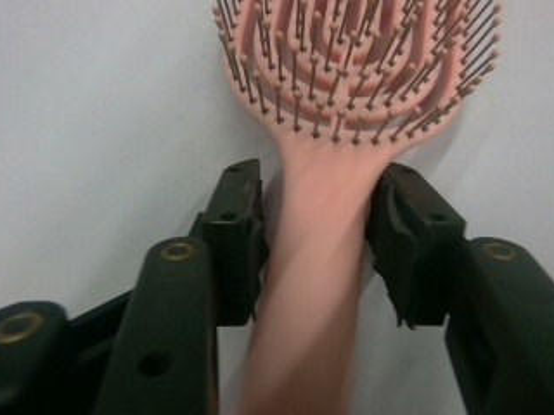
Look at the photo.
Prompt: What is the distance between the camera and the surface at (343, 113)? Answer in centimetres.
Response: It's roughly 8.9 cm from the lens.

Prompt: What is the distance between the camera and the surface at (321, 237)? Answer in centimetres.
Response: It's roughly 8.8 cm from the lens.

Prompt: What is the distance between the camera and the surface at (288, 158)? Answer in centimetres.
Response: It's roughly 9.3 cm from the lens.

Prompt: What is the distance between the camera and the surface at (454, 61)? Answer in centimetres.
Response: It's roughly 9.0 cm from the lens.

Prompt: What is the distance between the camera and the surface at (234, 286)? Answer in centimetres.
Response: It's roughly 7.8 cm from the lens.

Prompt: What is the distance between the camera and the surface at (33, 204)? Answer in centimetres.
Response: It's roughly 11.3 cm from the lens.

